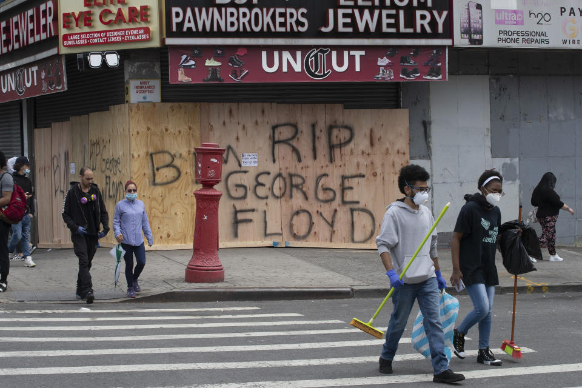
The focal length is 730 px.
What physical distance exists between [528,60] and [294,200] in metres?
5.98

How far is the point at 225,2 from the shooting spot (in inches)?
527

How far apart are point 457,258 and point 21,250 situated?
10.1 metres

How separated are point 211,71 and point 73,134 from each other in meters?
4.14

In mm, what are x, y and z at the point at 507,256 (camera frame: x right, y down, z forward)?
(2124, 617, 7172)

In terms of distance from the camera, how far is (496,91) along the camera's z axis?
15.5 metres

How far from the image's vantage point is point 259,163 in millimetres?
14453

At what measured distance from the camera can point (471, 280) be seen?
680 centimetres

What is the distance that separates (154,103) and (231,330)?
680 cm

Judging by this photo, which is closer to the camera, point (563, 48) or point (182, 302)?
point (182, 302)

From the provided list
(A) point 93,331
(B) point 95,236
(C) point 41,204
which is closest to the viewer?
(A) point 93,331

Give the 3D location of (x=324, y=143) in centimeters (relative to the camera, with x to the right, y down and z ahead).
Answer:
(68, -102, 1472)

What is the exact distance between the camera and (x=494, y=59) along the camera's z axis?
15.5 metres

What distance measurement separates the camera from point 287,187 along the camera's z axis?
14.6 meters

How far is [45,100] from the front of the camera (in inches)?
672

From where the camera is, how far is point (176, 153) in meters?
14.0

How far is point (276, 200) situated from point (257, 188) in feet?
1.47

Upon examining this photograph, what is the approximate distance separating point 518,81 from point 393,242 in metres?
10.6

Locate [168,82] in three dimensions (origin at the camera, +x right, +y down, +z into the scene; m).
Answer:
(-2.35, -2.15, 14.05)

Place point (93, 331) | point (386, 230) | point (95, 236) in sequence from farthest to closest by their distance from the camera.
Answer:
point (95, 236) → point (93, 331) → point (386, 230)

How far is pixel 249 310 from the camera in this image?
972 cm

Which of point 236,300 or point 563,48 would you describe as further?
point 563,48

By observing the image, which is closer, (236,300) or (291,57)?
(236,300)
